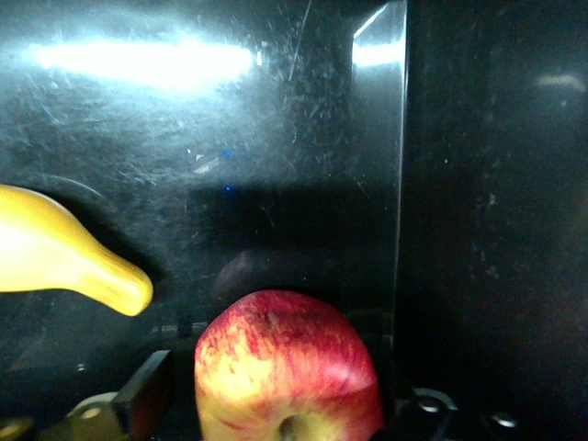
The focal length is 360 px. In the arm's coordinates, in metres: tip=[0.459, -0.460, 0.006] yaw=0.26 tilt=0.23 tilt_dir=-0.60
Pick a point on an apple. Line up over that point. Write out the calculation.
Apple: pixel (285, 371)
Going straight down, the gripper lands at: (274, 359)
Error right in the picture ≈ 0.001 m
Error up in the picture ≈ 0.026 m, ignoring height (the point only appears below the landing spot because of the viewpoint)
Picture right, in the arm's axes = (cos(yaw), sin(yaw)) = (cos(0.26), sin(0.26)) = (0.966, 0.257)
Picture up, in the arm's axes = (-sin(yaw), cos(yaw)) = (-0.257, 0.966)
Move = error right × picture right + error up × picture up = 0.001 × (0.966, 0.257) + 0.026 × (-0.257, 0.966) = (-0.006, 0.025) m
Target = tip + move = (0.459, -0.460) + (-0.006, 0.025) = (0.453, -0.435) m
Length of the move = √((-0.006)² + 0.025²) = 0.026 m
Lined up to begin with (within 0.02 m)? 0.026 ≥ 0.02, so no
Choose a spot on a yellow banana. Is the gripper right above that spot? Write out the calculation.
Yellow banana: pixel (48, 250)
Going straight down, the gripper lands at: (274, 359)
Error right in the picture ≈ -0.081 m
Error up in the picture ≈ 0.062 m
Picture right, in the arm's axes = (cos(yaw), sin(yaw)) = (cos(0.26), sin(0.26)) = (0.966, 0.257)
Picture up, in the arm's axes = (-sin(yaw), cos(yaw)) = (-0.257, 0.966)
Move = error right × picture right + error up × picture up = -0.081 × (0.966, 0.257) + 0.062 × (-0.257, 0.966) = (-0.094, 0.039) m
Target = tip + move = (0.459, -0.460) + (-0.094, 0.039) = (0.365, -0.421) m
Length of the move = √((-0.094)² + 0.039²) = 0.102 m
Lined up (within 0.02 m)? 0.102 ≥ 0.02, so no
